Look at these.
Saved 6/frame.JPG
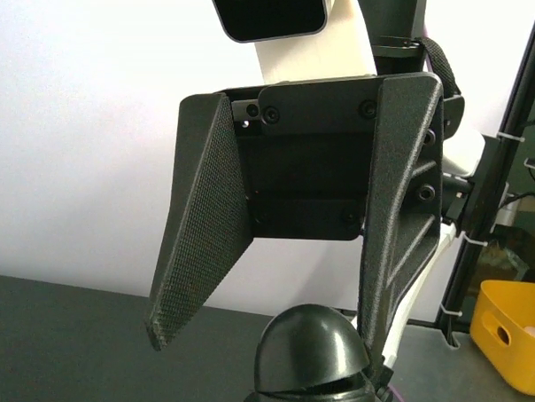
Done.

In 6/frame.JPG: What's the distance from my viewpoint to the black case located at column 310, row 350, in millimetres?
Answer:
75 mm
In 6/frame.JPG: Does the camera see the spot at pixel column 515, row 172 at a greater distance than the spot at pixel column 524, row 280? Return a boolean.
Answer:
false
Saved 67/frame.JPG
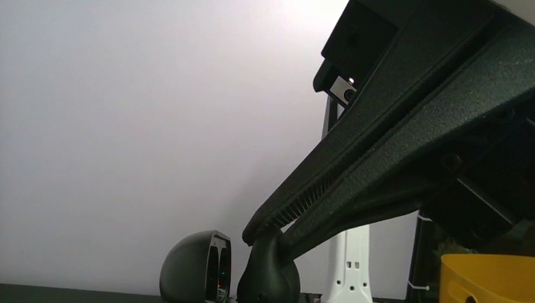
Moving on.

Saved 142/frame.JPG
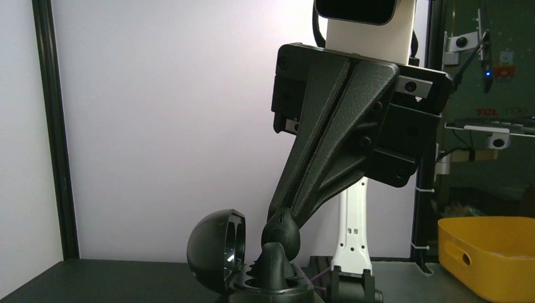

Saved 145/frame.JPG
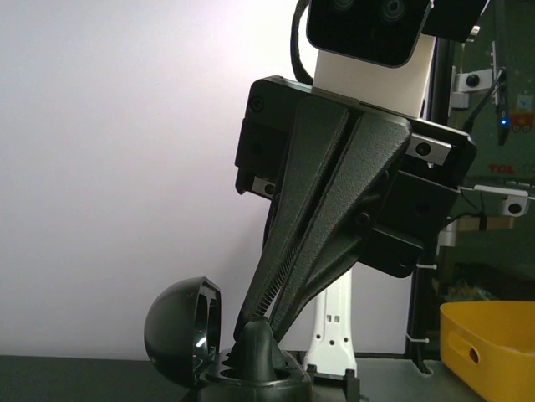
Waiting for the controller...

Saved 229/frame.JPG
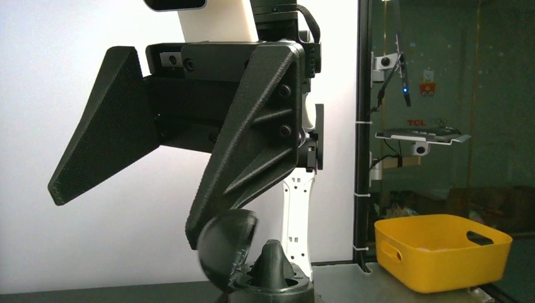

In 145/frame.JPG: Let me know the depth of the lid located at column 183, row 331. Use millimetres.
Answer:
83 mm
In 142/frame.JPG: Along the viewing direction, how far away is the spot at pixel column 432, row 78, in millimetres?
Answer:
149 mm
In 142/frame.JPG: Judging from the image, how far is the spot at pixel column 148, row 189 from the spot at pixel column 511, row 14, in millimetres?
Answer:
1111 mm
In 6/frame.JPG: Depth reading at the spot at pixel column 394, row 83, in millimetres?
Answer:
124 mm
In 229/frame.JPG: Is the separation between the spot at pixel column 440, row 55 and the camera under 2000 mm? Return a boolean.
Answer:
false
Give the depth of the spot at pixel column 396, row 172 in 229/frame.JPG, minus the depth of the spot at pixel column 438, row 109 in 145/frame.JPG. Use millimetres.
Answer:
1920 mm
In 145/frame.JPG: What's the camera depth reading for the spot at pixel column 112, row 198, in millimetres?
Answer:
724 mm
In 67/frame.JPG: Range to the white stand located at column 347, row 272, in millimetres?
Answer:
437 mm
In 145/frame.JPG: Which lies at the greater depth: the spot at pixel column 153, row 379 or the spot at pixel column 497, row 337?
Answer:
the spot at pixel column 497, row 337
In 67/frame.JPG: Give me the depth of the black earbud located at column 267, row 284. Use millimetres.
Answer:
79 mm
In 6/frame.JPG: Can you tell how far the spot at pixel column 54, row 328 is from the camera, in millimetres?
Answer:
647 mm
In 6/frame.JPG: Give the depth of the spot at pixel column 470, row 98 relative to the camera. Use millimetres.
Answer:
630 mm
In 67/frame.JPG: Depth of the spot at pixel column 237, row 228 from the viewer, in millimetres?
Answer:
737 mm
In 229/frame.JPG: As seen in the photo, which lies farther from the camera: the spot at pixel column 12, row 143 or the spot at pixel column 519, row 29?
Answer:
the spot at pixel column 519, row 29
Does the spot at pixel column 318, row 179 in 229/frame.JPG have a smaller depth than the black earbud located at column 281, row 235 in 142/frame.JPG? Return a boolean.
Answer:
false
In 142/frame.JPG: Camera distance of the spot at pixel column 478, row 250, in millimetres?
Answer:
595 mm
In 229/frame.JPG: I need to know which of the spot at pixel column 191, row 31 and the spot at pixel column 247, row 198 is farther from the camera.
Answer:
the spot at pixel column 191, row 31
